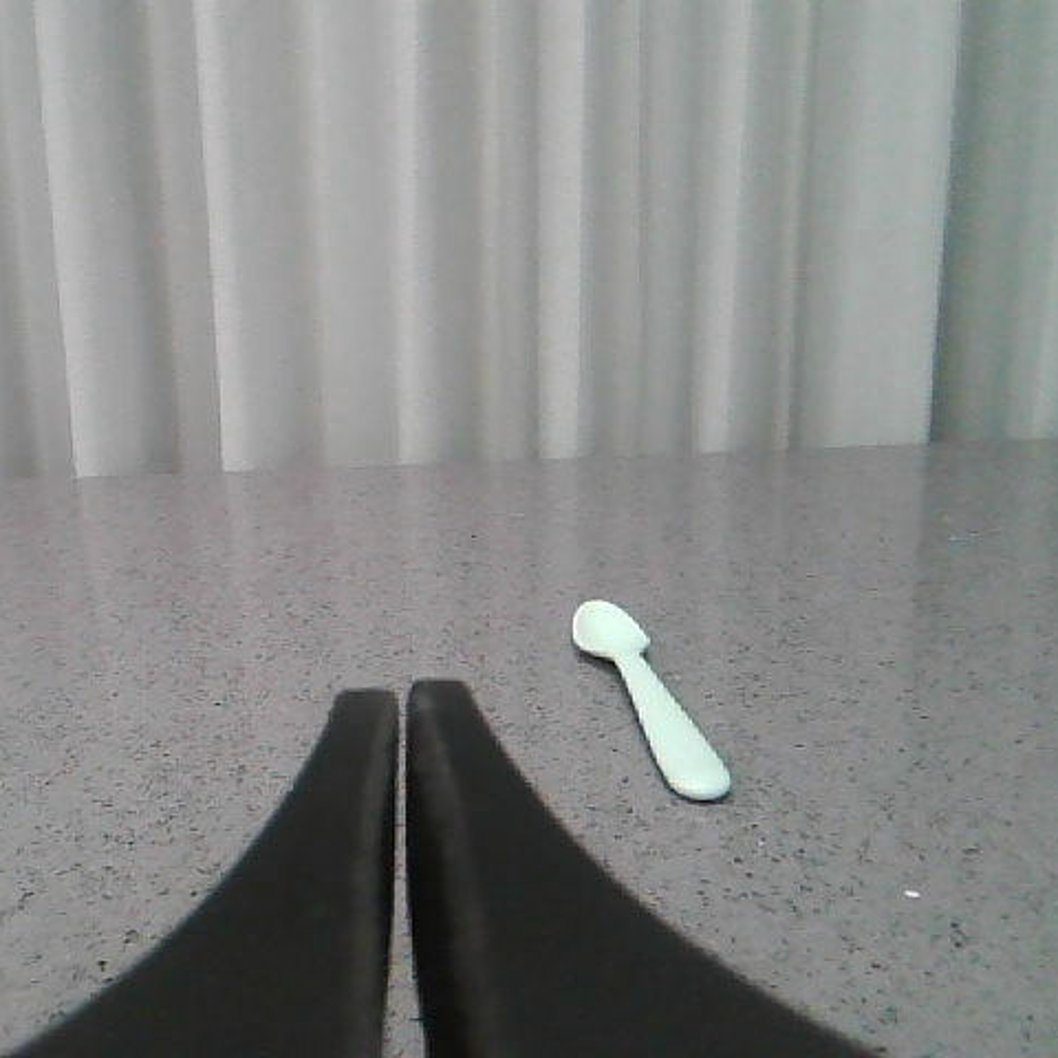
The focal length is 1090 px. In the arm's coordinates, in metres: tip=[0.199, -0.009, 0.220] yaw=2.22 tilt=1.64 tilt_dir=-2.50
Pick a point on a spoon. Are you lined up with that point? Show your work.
Spoon: pixel (655, 697)
Going straight down, the gripper lands: below the picture
Offset right in the picture: about 0.103 m
Offset up in the picture: about 0.280 m
Picture right, in the arm's axes = (cos(yaw), sin(yaw)) = (cos(2.22), sin(2.22)) = (-0.605, 0.797)
Picture up, in the arm's axes = (-sin(yaw), cos(yaw)) = (-0.797, -0.605)
Move = offset right * picture right + offset up * picture up = 0.103 * (-0.605, 0.797) + 0.280 * (-0.797, -0.605) = (-0.285, -0.087) m
Goal = tip + move = (0.199, -0.009) + (-0.285, -0.087) = (-0.086, -0.096) m
Distance to move = sqrt((-0.285)^2 + (-0.087)^2) = 0.298 m
Lined up (within 0.02 m)? 0.298 >= 0.02, so no
